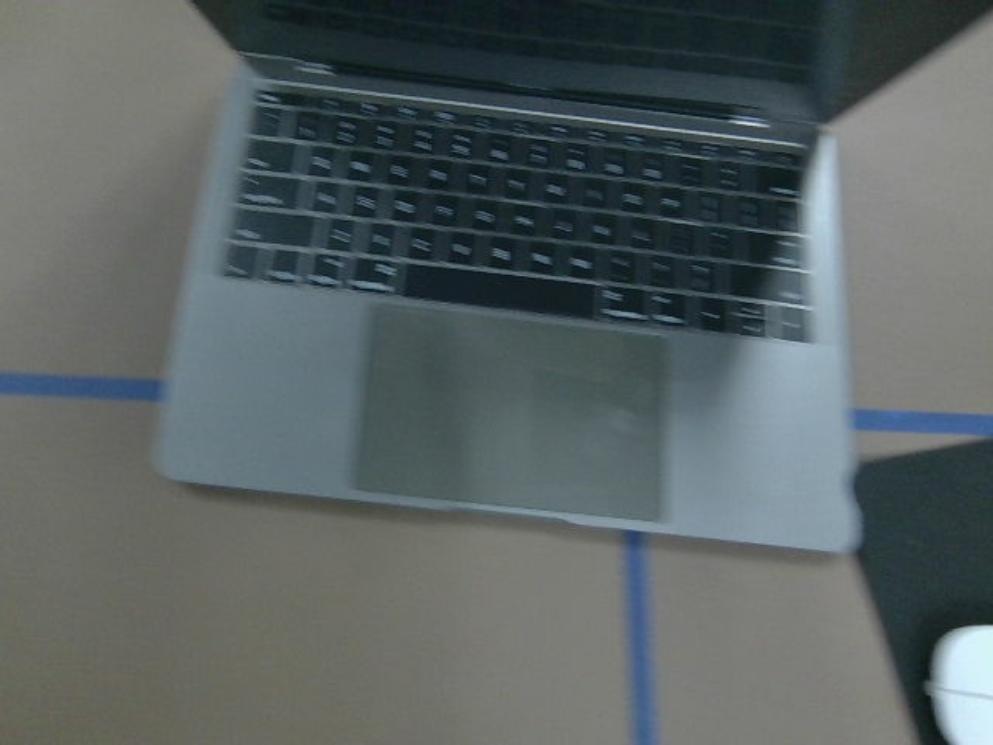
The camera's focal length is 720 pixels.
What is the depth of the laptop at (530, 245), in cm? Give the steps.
Physical size ≈ 31.2 cm
Edge pixels: (196, 217), (841, 271)
Size in pixels = √((841 − 196)² + (271 − 217)²) = 647 px
Depth = focal length × physical size ÷ size in pixels = 720 × 31.2 ÷ 647 = 34.7 cm
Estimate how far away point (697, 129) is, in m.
0.367
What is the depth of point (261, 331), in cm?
32.0
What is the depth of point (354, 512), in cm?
30.8
